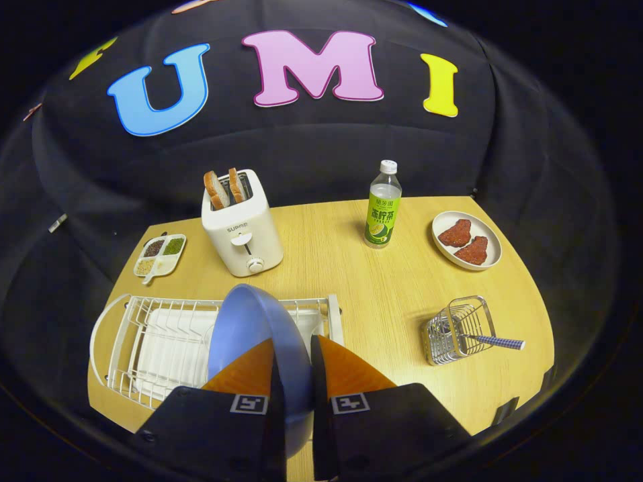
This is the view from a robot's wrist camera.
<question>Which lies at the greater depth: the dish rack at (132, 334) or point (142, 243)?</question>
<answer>Point (142, 243) is farther.</answer>
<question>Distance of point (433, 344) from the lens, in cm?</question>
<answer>Somewhere near 28.9 centimeters.</answer>
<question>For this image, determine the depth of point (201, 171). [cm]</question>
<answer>I'd estimate 54.3 centimeters.</answer>
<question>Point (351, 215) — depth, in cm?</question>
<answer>Point (351, 215) sits about 58.1 centimeters away.</answer>
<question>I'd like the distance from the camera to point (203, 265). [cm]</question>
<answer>Close to 47.0 centimeters.</answer>
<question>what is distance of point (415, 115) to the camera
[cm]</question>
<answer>About 51.4 centimeters.</answer>
